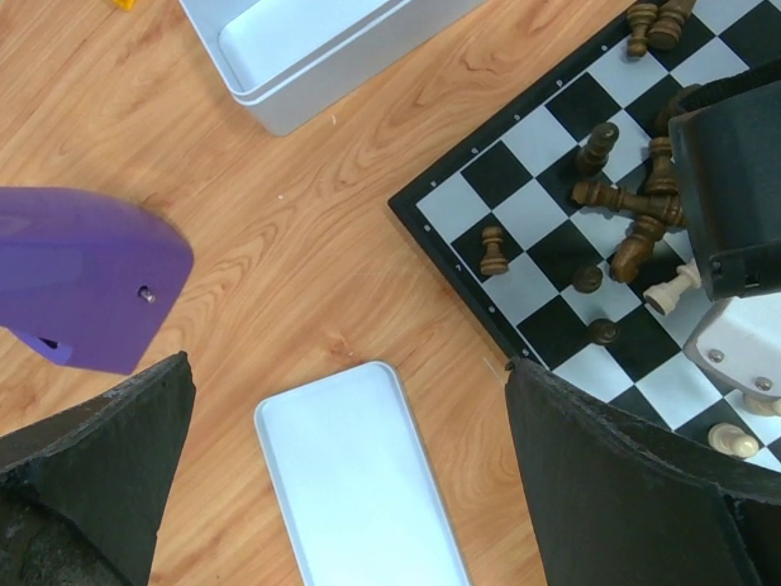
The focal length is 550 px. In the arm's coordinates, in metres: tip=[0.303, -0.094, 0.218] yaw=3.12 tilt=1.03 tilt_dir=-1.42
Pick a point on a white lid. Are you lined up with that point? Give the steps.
White lid: pixel (365, 489)
Spot straight below the gripper: (439, 367)
Error right in the picture ≈ -0.048 m
Error up in the picture ≈ -0.078 m
Picture right, in the arm's axes = (cos(yaw), sin(yaw)) = (cos(3.12), sin(3.12)) = (-1.000, 0.022)
Picture up, in the arm's axes = (-sin(yaw), cos(yaw)) = (-0.022, -1.000)
Move = error right · picture right + error up · picture up = -0.048 · (-1.000, 0.022) + (-0.078) · (-0.022, -1.000) = (0.050, 0.077) m
New position = tip + move = (0.303, -0.094) + (0.050, 0.077) = (0.353, -0.017) m
Length of the move = √(0.050² + 0.077²) = 0.092 m
Lined up (within 0.02 m)? 0.092 ≥ 0.02, so no
